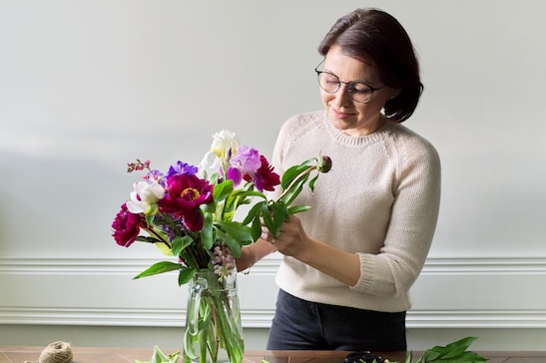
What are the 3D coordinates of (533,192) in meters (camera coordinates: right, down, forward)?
(0.86, 0.04, 2.24)

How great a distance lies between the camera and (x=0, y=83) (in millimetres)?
2397

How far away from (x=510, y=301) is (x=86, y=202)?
4.89 feet

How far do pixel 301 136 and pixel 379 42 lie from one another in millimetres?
364

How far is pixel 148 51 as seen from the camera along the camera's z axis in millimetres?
2337

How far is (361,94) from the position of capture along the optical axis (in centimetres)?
168

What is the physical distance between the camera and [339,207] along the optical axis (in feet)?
5.83

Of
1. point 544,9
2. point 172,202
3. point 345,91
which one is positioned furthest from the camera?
point 544,9

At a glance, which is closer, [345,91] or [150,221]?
[150,221]

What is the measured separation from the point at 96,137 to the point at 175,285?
0.59m

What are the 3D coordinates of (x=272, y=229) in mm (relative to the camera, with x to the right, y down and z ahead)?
(-2, 94, 1323)

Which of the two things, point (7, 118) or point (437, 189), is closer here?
point (437, 189)

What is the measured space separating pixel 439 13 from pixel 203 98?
835 millimetres

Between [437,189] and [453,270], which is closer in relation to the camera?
[437,189]

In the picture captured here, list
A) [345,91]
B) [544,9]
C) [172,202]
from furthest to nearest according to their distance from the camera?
1. [544,9]
2. [345,91]
3. [172,202]

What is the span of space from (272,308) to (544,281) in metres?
0.91

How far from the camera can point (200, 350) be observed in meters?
1.28

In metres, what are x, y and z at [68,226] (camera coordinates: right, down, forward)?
(-0.72, 0.16, 2.41)

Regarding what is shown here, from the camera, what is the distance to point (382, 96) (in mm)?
1740

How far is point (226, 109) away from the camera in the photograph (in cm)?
232

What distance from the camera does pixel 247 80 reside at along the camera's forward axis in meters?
2.31

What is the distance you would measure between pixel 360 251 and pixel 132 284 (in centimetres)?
96

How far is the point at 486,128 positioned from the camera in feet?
7.35
